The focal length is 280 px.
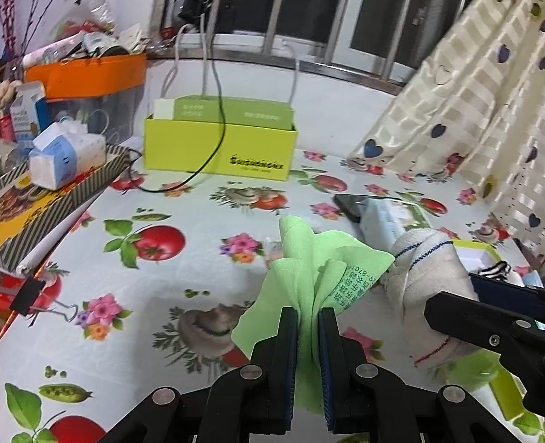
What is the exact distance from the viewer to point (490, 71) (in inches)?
16.78

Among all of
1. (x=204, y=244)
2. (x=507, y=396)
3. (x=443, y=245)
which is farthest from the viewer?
(x=204, y=244)

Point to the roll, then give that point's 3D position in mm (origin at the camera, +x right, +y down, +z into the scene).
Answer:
[426,276], at (76, 27, 124)

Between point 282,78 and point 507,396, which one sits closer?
point 507,396

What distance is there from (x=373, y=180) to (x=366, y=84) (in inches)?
9.05

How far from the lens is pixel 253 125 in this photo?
1.495 feet

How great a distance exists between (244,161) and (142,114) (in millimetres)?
355

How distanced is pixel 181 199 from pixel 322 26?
528mm

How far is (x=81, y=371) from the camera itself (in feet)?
0.566

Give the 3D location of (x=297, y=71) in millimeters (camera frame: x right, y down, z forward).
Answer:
(47, -337, 571)

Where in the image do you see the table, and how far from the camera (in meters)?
(159,332), 0.225 meters

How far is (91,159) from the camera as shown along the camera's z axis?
0.432 meters

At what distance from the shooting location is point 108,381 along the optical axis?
17.4cm

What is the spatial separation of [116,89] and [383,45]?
2.052 ft

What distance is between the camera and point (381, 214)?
1.107 feet

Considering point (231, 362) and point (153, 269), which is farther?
point (153, 269)

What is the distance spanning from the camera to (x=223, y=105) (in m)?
0.438

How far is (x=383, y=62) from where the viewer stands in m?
0.586

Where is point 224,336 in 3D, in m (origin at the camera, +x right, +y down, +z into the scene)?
(-0.045, 0.100, 0.233)

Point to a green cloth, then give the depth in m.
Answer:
(306, 267), 0.136 m
